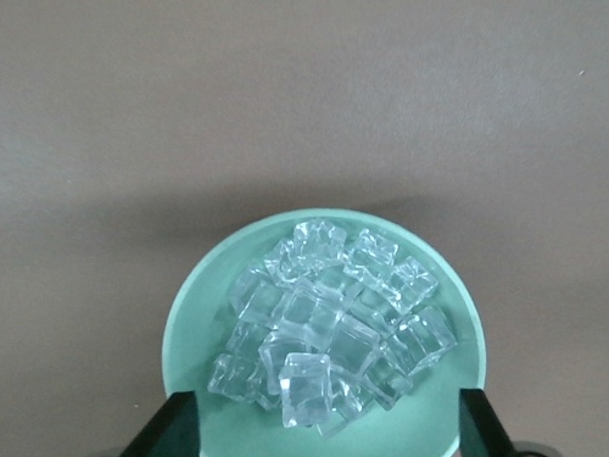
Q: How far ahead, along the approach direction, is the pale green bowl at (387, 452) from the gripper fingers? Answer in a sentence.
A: Along the gripper's pointing direction, the pale green bowl at (387, 452) lies ahead of the fingertips by 4.6 centimeters.
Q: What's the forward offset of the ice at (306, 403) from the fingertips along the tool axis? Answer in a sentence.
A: The axial distance from the jaws to the ice at (306, 403) is 5.2 centimeters.
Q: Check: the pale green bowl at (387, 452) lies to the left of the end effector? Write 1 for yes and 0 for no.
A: 0
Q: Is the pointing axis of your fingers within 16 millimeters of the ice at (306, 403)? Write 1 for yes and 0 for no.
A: 0
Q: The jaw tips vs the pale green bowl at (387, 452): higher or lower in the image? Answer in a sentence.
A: In the image, the jaw tips appear higher than the pale green bowl at (387, 452).
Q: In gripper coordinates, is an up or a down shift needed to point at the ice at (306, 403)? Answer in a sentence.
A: In gripper coordinates, pointing straight at the ice at (306, 403) requires the gripper to move down.
